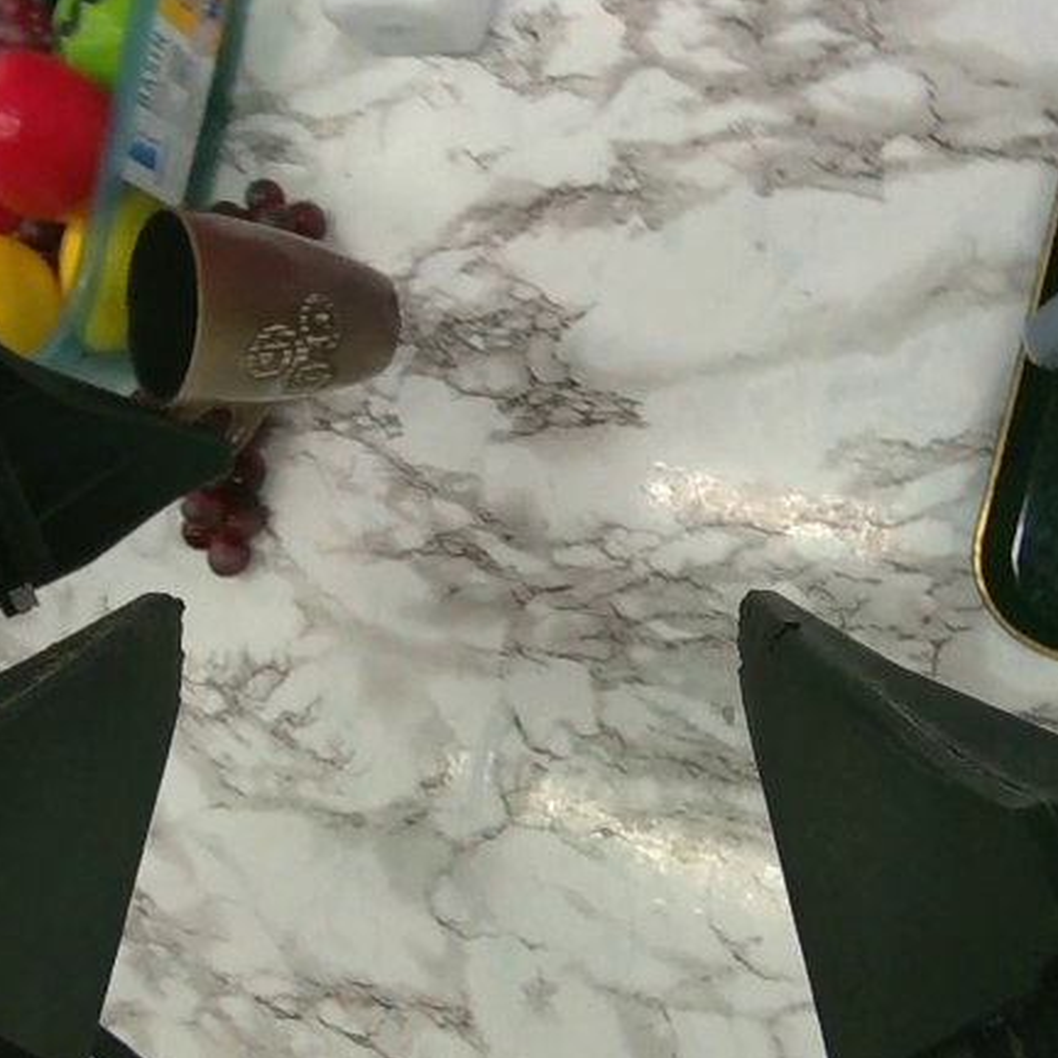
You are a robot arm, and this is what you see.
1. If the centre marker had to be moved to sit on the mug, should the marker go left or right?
left
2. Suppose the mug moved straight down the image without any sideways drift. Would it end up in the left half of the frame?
yes
